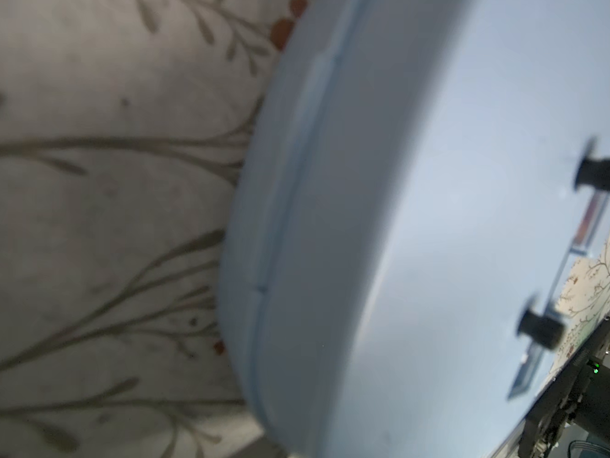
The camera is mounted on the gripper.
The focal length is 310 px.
I'd like the distance from the camera to the surface at <95, 24>. -> 1.8 in
I'd like the distance from the camera to the surface at <68, 310>. -> 2.1 in
I'd like the distance from the camera to the surface at <160, 432>. -> 2.6 in
